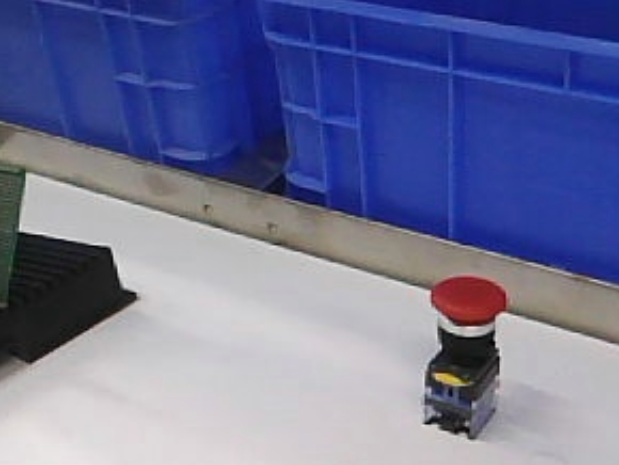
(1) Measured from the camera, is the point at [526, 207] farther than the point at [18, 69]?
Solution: Nope
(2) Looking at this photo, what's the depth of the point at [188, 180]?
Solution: I'd say 76.0 centimeters.
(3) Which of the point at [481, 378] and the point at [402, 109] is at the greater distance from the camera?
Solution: The point at [402, 109] is farther.
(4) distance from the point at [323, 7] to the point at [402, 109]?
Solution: They're about 7.6 centimeters apart.
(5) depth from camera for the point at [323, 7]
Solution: Roughly 62.3 centimeters from the viewpoint.
